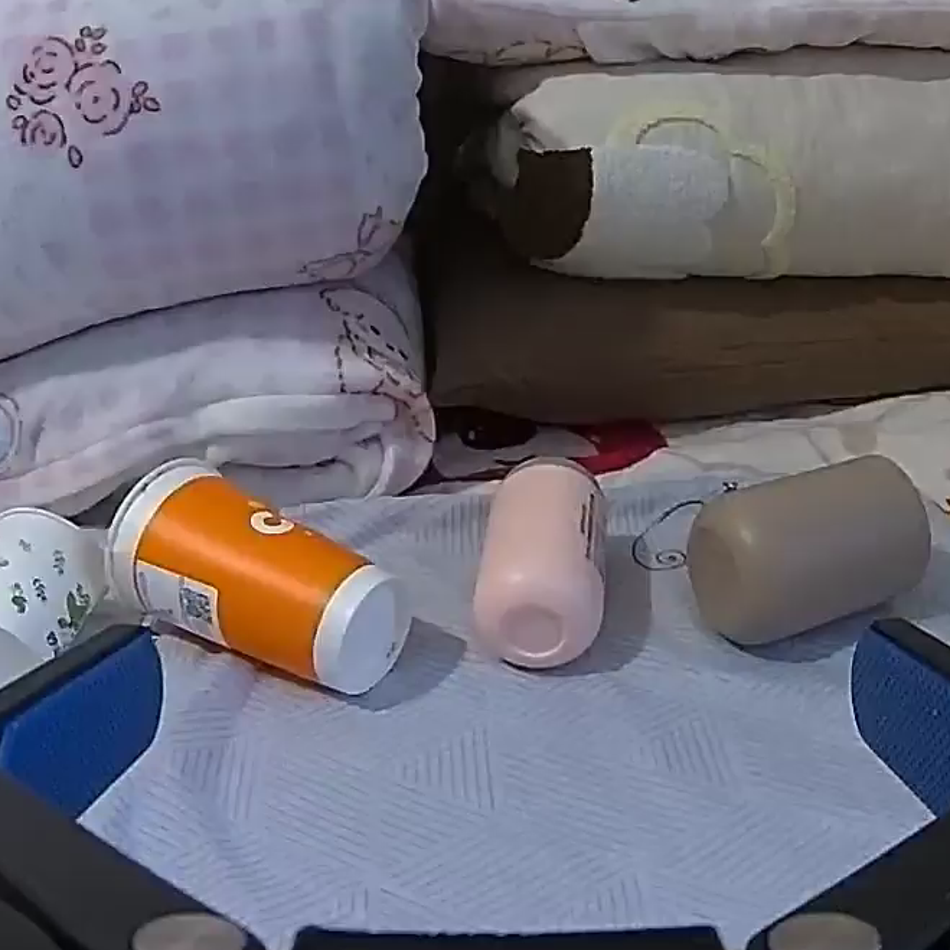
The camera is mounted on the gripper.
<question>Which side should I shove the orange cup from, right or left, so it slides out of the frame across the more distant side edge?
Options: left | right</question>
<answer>left</answer>
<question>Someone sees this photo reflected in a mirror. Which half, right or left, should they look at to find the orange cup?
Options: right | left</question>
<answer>right</answer>
